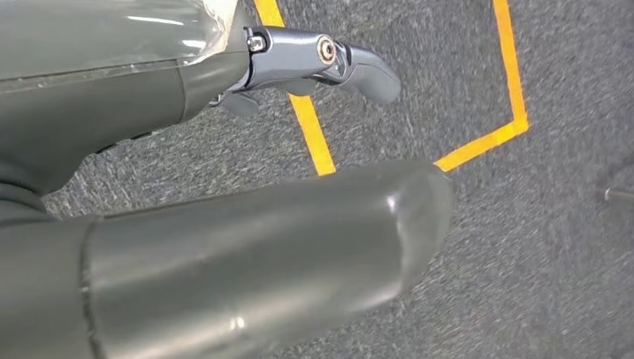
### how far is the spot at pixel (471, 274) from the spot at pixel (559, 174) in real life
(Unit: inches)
14.2 inches

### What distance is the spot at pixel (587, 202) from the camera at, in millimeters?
1123 millimeters

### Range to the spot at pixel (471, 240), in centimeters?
100.2 centimeters

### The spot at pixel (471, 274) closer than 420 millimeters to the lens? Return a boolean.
false

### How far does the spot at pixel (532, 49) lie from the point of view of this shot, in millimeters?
895 millimeters

